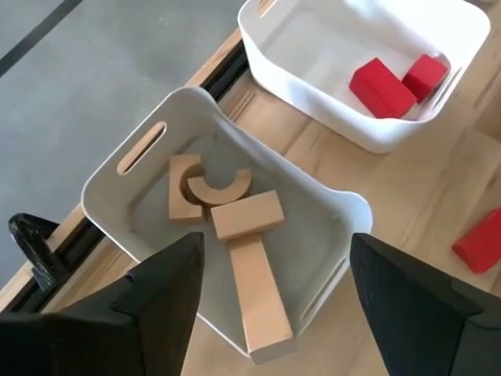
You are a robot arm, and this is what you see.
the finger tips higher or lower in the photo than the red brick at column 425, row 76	lower
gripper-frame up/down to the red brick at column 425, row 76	up by 0.05 m
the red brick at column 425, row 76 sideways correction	right by 0.16 m
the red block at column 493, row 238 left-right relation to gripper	right
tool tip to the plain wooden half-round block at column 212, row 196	0.21 m
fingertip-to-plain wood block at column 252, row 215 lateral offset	left by 0.01 m
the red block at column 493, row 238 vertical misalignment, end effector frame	down by 0.09 m
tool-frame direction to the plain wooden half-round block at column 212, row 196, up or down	down
